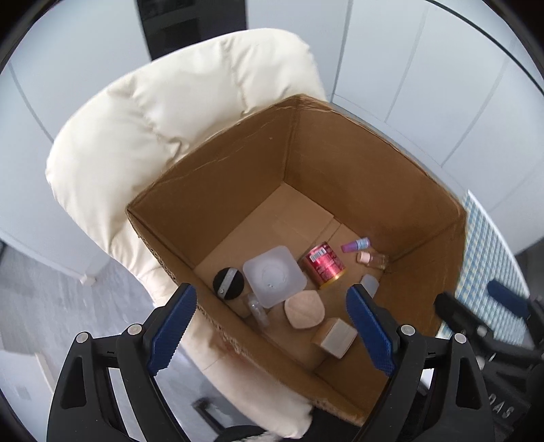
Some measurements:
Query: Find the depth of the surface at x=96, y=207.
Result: 0.193 m
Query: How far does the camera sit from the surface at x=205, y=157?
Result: 0.211 m
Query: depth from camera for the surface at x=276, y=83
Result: 0.302 m
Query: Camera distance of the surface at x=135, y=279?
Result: 0.750 m
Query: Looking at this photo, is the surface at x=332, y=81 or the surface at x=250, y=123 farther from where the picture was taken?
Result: The surface at x=332, y=81
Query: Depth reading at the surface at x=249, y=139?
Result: 0.251 m
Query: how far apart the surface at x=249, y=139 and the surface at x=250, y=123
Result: 0.025 m
